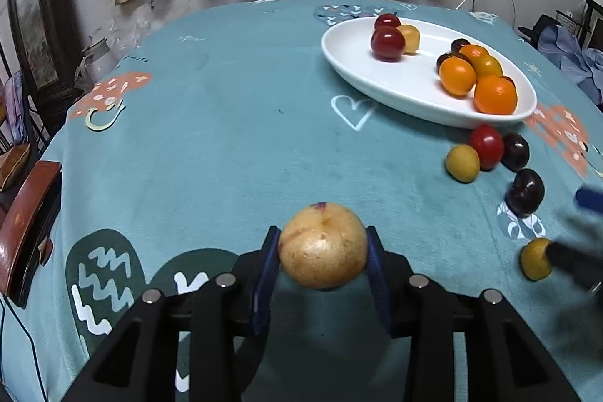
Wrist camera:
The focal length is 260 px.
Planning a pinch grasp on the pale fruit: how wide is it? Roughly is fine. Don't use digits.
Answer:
thirty-seven millimetres
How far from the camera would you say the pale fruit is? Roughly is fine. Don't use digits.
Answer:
ninety-seven millimetres
